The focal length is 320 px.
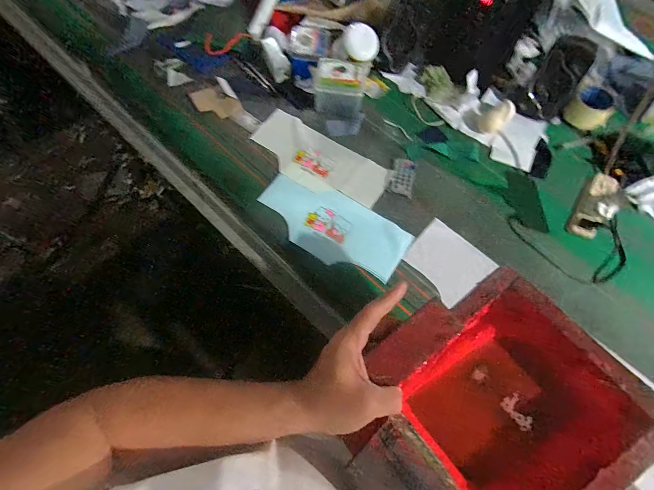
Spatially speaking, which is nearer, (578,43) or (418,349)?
(418,349)

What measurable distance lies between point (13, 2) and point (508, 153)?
124.2 centimetres

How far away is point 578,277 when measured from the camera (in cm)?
55.7

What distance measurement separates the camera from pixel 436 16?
70.0 centimetres

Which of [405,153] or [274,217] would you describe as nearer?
[274,217]

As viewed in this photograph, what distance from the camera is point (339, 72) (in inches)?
26.44

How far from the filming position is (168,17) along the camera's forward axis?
840mm

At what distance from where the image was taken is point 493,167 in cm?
67.4

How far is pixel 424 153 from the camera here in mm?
677

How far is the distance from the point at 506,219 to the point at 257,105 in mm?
589

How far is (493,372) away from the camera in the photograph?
0.37 m

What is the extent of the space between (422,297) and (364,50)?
539 millimetres

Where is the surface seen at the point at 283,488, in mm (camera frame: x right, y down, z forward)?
(-41, 227, 299)

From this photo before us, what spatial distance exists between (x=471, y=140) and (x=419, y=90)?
0.572 feet

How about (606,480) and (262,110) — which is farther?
(262,110)

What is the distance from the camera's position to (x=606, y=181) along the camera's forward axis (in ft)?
1.82

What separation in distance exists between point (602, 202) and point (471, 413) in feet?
1.39

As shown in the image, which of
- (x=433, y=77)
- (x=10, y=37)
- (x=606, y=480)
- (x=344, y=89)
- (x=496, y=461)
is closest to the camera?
(x=606, y=480)

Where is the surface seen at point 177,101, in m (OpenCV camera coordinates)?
(-0.327, -0.315, 0.701)

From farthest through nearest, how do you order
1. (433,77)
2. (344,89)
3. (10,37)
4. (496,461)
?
(10,37) > (433,77) > (344,89) > (496,461)

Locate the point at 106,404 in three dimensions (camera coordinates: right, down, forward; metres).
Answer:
(-0.219, 0.159, 0.316)

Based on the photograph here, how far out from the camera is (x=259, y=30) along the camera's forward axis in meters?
0.78

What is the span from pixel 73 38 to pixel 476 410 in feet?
3.65
